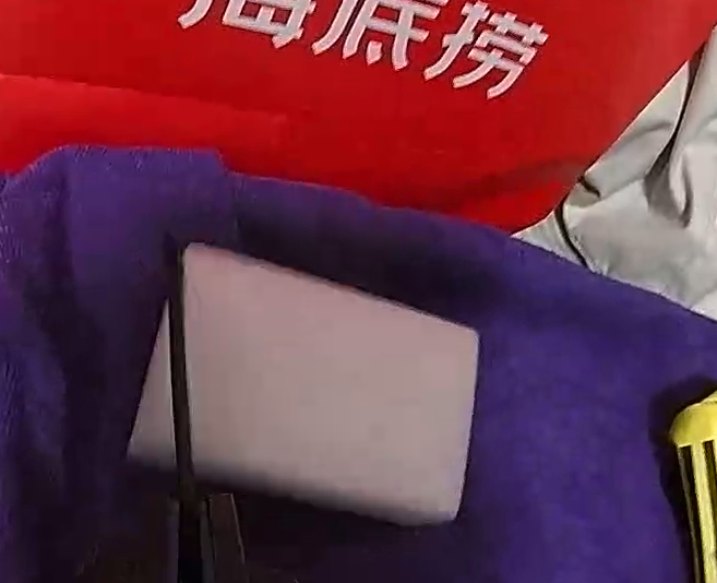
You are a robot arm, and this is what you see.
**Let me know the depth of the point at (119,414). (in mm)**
Approximately 141 millimetres

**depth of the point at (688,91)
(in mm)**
Approximately 253 millimetres

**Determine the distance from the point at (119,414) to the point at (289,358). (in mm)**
Approximately 40 millimetres

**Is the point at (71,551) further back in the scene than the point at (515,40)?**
No

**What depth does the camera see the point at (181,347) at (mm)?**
Approximately 137 millimetres

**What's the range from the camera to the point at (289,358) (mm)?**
Approximately 148 millimetres

